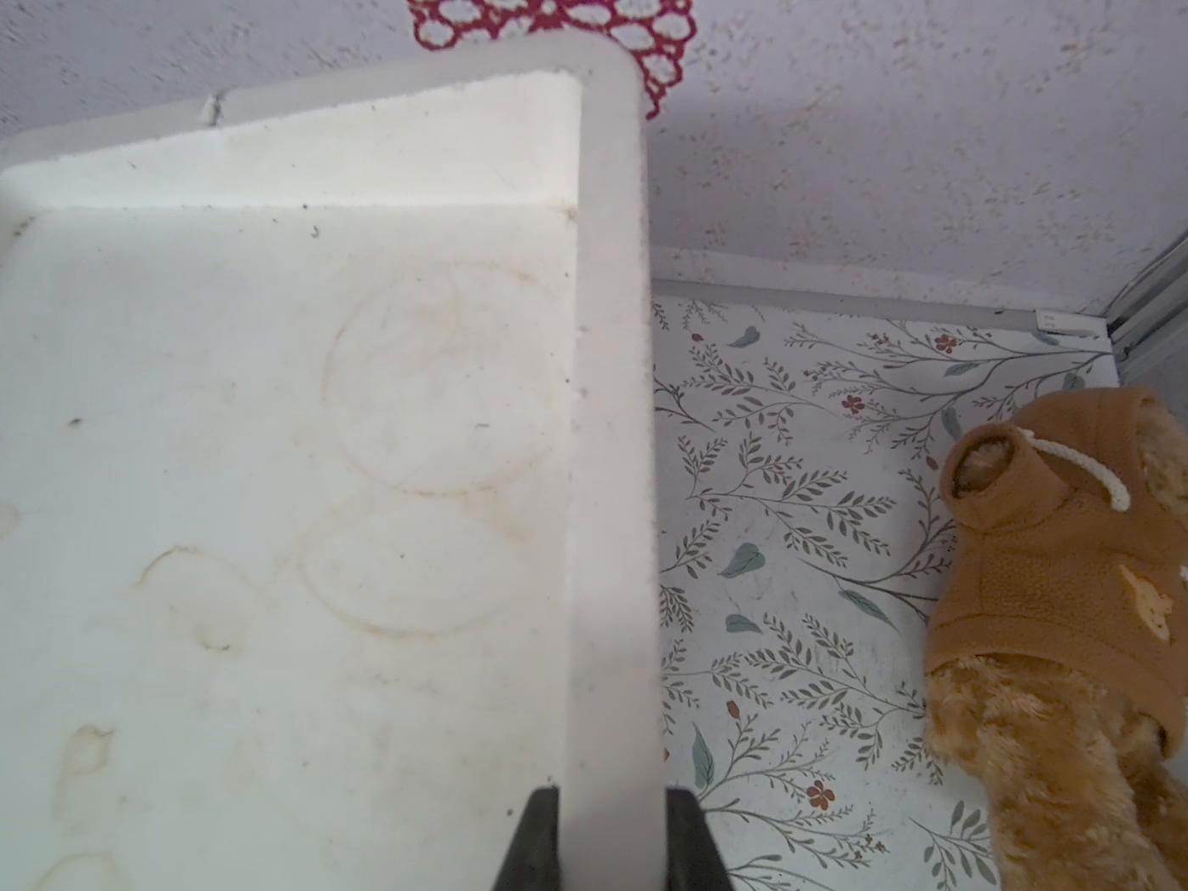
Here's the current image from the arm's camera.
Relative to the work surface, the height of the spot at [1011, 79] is 0.144 m.
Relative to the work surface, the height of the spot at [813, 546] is 0.000 m.
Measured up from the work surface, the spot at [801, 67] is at 0.142 m.
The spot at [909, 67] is 0.147 m above the work surface.
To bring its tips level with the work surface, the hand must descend 0.258 m.
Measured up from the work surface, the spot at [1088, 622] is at 0.095 m.
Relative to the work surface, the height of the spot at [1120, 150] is 0.110 m.
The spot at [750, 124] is 0.107 m above the work surface.
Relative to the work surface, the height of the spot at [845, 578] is 0.000 m.
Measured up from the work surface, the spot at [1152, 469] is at 0.101 m.
